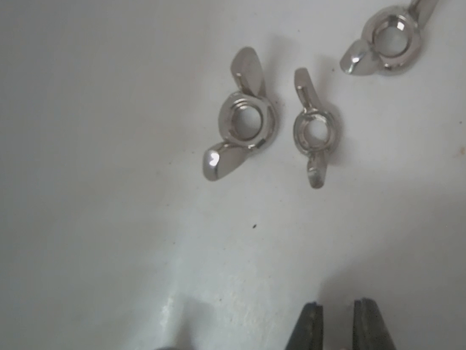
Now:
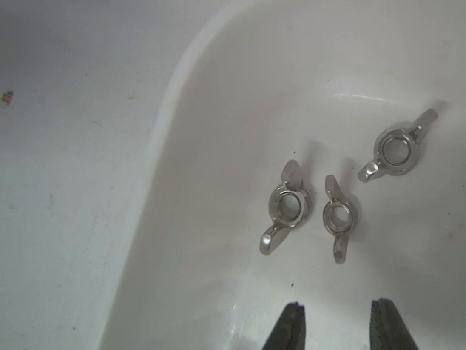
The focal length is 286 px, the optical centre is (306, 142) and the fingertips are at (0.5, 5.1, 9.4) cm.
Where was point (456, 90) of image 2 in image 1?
out of view
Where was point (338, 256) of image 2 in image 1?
[314, 181]
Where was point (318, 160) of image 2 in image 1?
[286, 61]
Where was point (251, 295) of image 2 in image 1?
[199, 243]
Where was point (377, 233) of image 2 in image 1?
[367, 151]
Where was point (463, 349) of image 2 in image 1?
out of view
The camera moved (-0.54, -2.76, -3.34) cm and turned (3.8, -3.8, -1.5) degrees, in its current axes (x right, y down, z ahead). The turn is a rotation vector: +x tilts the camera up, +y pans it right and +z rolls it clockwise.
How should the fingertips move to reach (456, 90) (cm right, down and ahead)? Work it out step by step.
Same point in image 1: out of view, so can't triangulate
Depth by eye ~ 12.6 cm
Right of the camera ~ 6.6 cm
Down from the camera ~ -2.1 cm
From the fingertips = (right, down, depth) - fingertips = (6.6, -2.1, 12.6) - (0.5, 5.1, 9.4) = (6.1, -7.2, 3.2) cm
Would closing now pinch that exact spot? no
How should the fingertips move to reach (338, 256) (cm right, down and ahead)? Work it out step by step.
Same point in image 1: (314, 181)
Lens distortion: small, but non-square pixels can throw off triangulation
Depth by eye ~ 11.8 cm
Right of the camera ~ 1.3 cm
Down from the camera ~ 4.4 cm
From the fingertips = (right, down, depth) - fingertips = (1.3, 4.4, 11.8) - (0.5, 5.1, 9.4) = (0.8, -0.7, 2.4) cm
Would closing now pinch that exact spot? no
